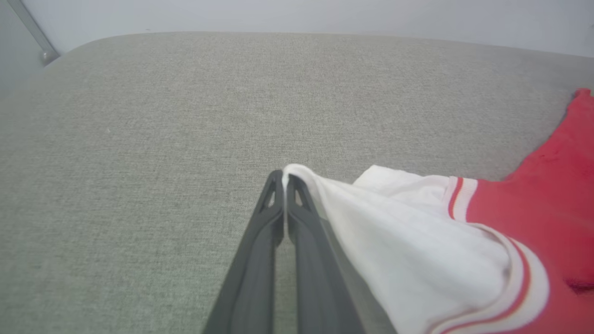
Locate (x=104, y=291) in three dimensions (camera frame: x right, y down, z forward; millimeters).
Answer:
(-110, 76, 123)

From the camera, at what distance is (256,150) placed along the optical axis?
0.610 feet

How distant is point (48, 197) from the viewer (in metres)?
0.15

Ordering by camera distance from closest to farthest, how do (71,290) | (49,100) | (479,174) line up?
(71,290) < (479,174) < (49,100)

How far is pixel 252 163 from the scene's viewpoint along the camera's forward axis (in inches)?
7.01

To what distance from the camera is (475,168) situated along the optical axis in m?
0.18

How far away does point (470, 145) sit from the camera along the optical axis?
7.76 inches

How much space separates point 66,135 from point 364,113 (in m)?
0.27

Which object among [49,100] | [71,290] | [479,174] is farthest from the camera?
[49,100]

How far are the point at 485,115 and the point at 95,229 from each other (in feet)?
1.13

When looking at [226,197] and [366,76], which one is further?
[366,76]

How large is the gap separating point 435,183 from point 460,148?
5.8 cm

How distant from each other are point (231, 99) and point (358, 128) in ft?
0.42

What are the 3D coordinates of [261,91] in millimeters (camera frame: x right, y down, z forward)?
(-38, -71, 238)

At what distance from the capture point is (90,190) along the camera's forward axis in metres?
0.16

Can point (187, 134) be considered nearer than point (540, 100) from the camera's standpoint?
Yes

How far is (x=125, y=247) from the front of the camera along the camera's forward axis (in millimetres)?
137

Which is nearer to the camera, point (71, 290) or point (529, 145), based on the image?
point (71, 290)

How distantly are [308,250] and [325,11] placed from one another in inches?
22.66

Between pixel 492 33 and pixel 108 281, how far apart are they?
817mm

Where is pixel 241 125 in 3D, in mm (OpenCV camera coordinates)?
(-50, -30, 203)

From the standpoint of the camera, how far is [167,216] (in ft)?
0.49

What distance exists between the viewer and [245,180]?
6.64 inches
